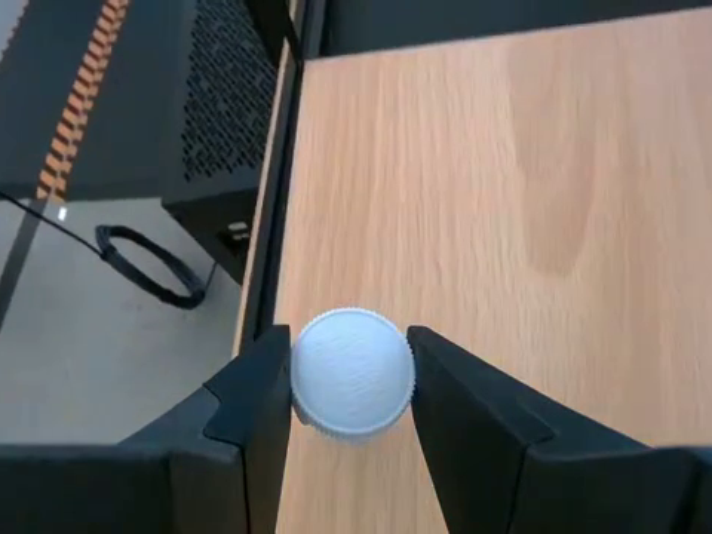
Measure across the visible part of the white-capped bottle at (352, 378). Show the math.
Real span ≈ 2.6 cm
Edge pixels: (352, 307), (352, 439)
Span in pixels = 439 − 307 = 132 px
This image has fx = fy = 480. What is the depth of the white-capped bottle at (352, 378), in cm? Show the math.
Depth = focal length × real span / span in pixels = 480 × 2.6 / 132 = 9.5 cm
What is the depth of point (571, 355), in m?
0.155
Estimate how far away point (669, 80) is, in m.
0.187
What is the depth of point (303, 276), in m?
0.188
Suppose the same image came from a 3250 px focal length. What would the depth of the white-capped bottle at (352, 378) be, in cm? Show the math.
Depth = focal length × real span / span in pixels = 3250 × 2.6 / 132 = 64.0 cm
